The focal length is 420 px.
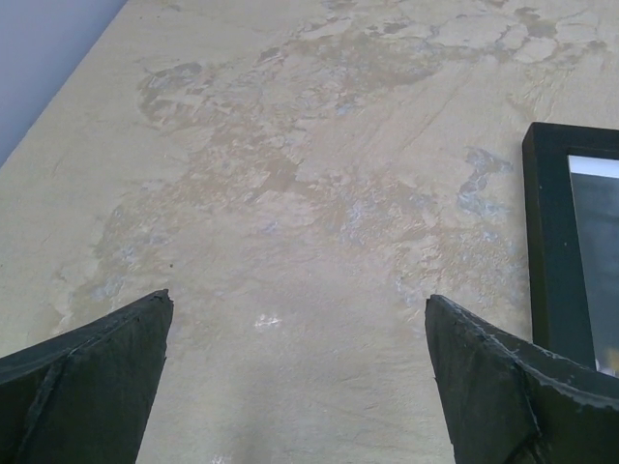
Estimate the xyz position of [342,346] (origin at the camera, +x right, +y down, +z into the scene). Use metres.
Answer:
(0.018, 0.061, 0.220)

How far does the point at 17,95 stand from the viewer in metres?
0.339

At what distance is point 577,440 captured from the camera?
2.44 inches

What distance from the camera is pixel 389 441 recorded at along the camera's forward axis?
19.4cm

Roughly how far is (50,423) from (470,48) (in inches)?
14.80

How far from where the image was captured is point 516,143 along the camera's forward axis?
286 mm

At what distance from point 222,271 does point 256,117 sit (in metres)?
0.131

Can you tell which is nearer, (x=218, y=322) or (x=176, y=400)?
(x=176, y=400)

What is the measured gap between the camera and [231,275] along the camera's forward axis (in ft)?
0.816

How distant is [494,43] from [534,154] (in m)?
0.143

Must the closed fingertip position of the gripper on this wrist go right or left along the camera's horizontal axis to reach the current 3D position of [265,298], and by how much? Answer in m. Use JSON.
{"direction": "left", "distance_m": 0.021}

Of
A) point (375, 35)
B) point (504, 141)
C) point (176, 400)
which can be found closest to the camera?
point (176, 400)

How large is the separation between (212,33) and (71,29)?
0.128m

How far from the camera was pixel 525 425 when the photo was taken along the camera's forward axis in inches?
3.05

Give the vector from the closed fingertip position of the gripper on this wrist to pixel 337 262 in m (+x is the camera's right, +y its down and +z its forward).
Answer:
(0.020, -0.007, 0.100)

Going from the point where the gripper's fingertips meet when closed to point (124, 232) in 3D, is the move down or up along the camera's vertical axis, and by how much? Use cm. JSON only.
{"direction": "up", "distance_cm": 2.5}

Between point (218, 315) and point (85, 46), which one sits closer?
point (218, 315)

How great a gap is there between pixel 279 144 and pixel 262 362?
0.157 metres

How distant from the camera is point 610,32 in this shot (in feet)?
1.129

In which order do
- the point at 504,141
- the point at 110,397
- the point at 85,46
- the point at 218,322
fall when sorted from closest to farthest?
the point at 110,397, the point at 218,322, the point at 504,141, the point at 85,46

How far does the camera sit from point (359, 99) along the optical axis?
12.70 inches

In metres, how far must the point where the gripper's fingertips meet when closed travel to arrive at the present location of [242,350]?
0.091

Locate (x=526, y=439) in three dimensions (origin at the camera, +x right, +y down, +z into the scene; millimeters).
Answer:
(41, 40, 77)

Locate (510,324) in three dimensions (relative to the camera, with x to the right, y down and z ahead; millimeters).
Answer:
(108, 50, 219)

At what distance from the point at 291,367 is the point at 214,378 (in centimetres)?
4.1

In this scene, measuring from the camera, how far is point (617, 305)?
0.208 metres
